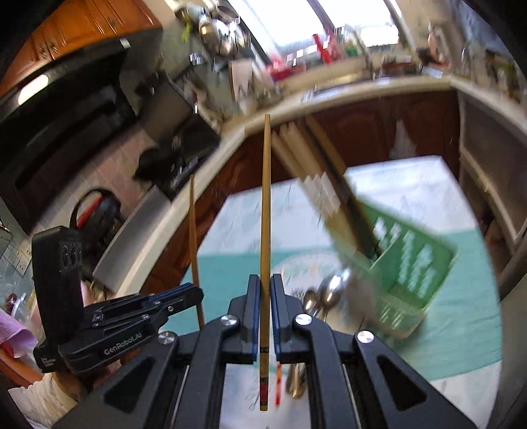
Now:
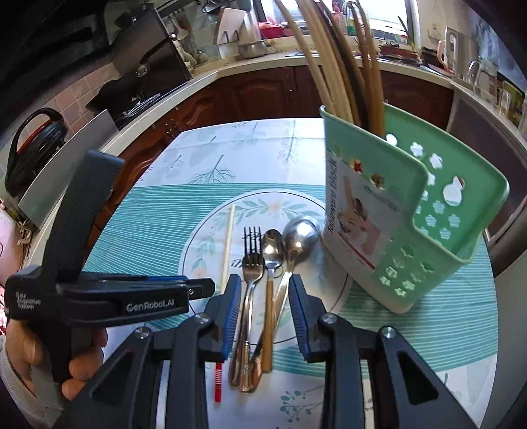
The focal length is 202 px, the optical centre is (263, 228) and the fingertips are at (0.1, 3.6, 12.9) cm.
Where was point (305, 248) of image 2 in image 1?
[335, 299]
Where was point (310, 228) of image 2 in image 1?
[337, 283]
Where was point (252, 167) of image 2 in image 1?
[293, 233]
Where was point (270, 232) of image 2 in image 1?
[310, 289]
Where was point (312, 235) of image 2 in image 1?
[339, 289]
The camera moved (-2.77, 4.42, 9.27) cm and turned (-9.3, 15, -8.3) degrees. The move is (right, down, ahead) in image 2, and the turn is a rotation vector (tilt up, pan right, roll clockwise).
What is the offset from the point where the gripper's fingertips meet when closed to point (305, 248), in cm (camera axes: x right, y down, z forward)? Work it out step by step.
In image 1: (335, 299)
Lens distortion: too large to triangulate
Depth by eye ≈ 20.2 cm
Right of the camera = (x - centre x) * depth / focal length = (305 - 263) * 20.2 / 202 = 4.2 cm
Down from the camera = (y - centre y) * depth / focal length = (248 - 228) * 20.2 / 202 = 2.0 cm
From the fingertips = (right, down, depth) - fingertips = (4.2, 2.0, 20.2) - (0.1, 3.6, 12.9) = (4.1, -1.6, 7.3) cm
Between the fingers? no
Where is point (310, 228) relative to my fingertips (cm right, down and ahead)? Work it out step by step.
In image 1: (337, 283)
Lens distortion: too large to triangulate
Depth by eye ≈ 22.3 cm
Right of the camera = (x - centre x) * depth / focal length = (310 - 263) * 22.3 / 202 = 5.2 cm
Down from the camera = (y - centre y) * depth / focal length = (228 - 228) * 22.3 / 202 = 0.0 cm
From the fingertips = (right, down, depth) - fingertips = (5.2, 0.0, 22.3) - (0.1, 3.6, 12.9) = (5.1, -3.6, 9.4) cm
Between the fingers? no
